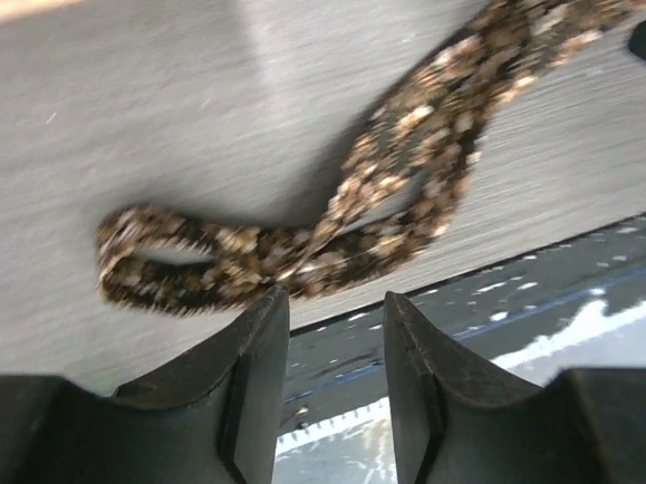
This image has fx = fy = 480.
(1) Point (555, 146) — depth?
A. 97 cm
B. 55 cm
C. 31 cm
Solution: C.
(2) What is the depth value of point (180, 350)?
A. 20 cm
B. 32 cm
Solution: B.
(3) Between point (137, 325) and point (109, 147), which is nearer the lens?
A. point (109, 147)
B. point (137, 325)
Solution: A.
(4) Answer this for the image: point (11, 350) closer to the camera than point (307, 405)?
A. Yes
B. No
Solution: A.
